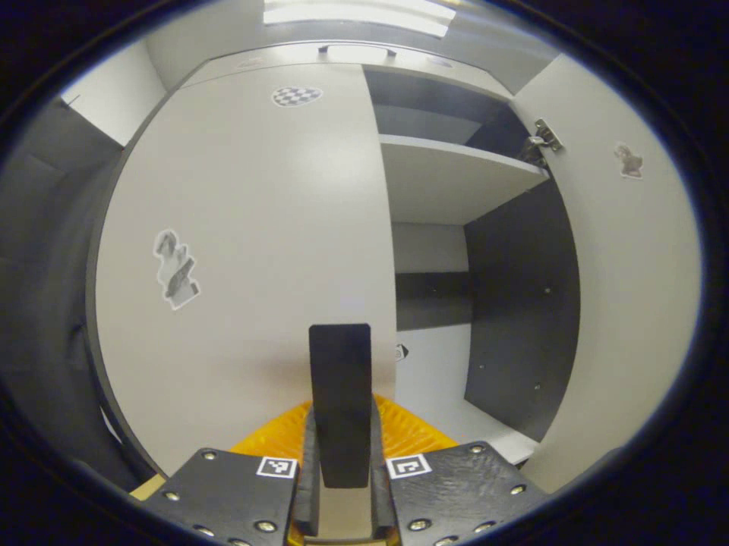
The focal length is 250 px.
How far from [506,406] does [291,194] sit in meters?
0.496

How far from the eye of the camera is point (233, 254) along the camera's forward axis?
14.6cm

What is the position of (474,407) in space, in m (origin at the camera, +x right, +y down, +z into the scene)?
(0.259, 0.338, 0.427)

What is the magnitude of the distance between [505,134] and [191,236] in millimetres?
455

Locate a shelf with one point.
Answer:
(446,182)

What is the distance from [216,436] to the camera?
121 mm

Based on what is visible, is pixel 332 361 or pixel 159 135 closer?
pixel 332 361

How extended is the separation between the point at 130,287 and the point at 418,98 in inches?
18.12

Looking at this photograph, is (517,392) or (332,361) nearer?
(332,361)

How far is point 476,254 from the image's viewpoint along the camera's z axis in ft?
1.524

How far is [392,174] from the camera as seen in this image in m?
0.278

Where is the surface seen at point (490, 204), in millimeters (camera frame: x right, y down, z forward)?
(223, -135, 369)

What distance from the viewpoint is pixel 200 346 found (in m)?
0.133

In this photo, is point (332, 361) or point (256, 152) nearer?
point (332, 361)

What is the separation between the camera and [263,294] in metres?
0.145

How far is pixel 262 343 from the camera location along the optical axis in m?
0.139

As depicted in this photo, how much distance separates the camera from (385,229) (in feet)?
0.528

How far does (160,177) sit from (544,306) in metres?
0.498
